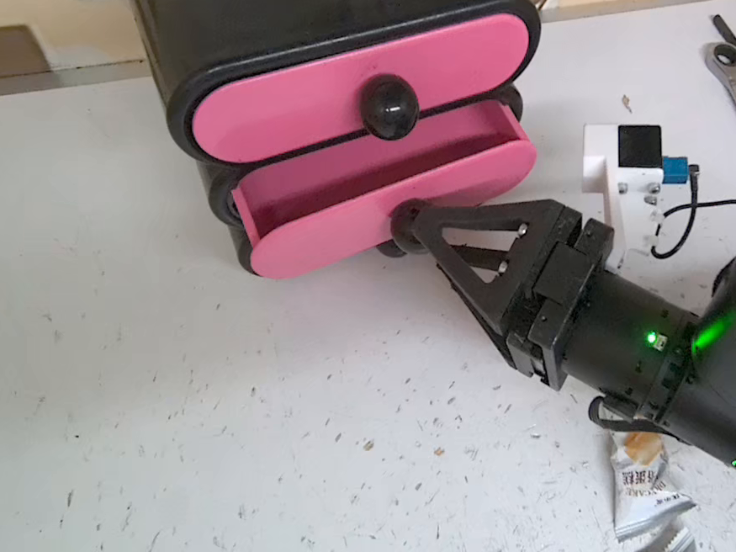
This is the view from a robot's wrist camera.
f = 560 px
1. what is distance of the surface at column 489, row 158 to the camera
The surface at column 489, row 158 sits about 13.1 inches away.
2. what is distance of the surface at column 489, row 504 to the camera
The surface at column 489, row 504 sits about 13.8 inches away.
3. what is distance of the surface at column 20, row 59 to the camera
The surface at column 20, row 59 sits about 20.9 inches away.
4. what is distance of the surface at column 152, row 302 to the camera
The surface at column 152, row 302 sits about 16.8 inches away.
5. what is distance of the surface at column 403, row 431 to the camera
The surface at column 403, row 431 sits about 14.7 inches away.
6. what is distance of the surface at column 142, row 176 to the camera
The surface at column 142, row 176 sits about 18.6 inches away.
